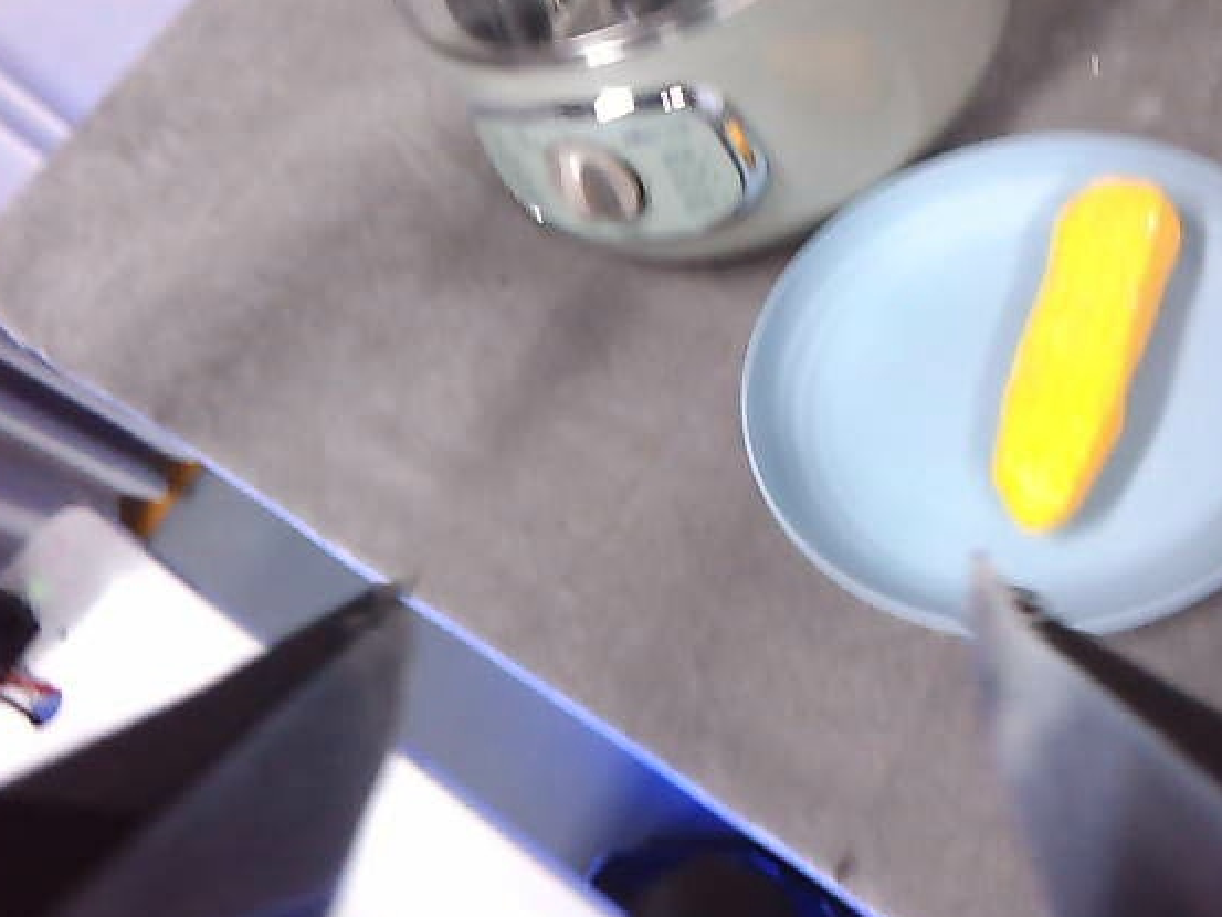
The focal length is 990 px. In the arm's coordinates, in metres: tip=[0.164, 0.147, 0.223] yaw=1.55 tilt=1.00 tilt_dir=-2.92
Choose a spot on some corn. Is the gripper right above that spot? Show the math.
Corn: pixel (1088, 350)
Where the gripper would land: (934, 867)
Offset right in the picture ≈ 0.074 m
Offset up in the picture ≈ 0.144 m
Picture right, in the arm's axes = (cos(yaw), sin(yaw)) = (cos(1.55), sin(1.55)) = (0.021, 1.000)
Picture up, in the arm's axes = (-sin(yaw), cos(yaw)) = (-1.000, 0.021)
Move = offset right · picture right + offset up · picture up = 0.074 · (0.021, 1.000) + 0.144 · (-1.000, 0.021) = (-0.142, 0.077) m
Target = tip + move = (0.164, 0.147) + (-0.142, 0.077) = (0.022, 0.224) m
Distance to move = √((-0.142)² + 0.077²) = 0.162 m
Lined up (within 0.02 m)? 0.162 ≥ 0.02, so no
